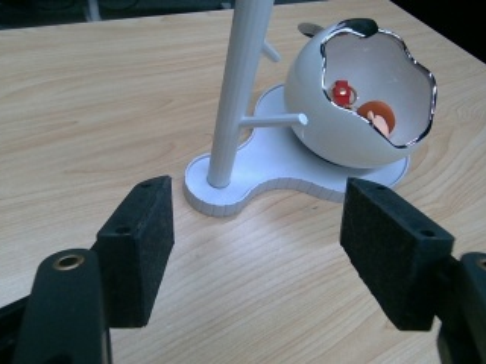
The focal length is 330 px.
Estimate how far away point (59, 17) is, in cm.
156.3
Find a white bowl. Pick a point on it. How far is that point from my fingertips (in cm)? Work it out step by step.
Where the fingertips would meet: pixel (254, 204), depth ≈ 11.4 cm
White bowl: pixel (357, 53), depth ≈ 32.7 cm
Ahead = object depth - fingertip depth = 32.7 - 11.4 = 21.3 cm
Right of the fingertips ≈ 12.1 cm
Down from the fingertips ≈ -13.6 cm
Total distance = √(ahead² + right² + down²) = √(21.3² + 12.1² + (-13.6)²) = 28.0 cm
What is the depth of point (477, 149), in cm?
39.2
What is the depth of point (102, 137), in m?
0.31
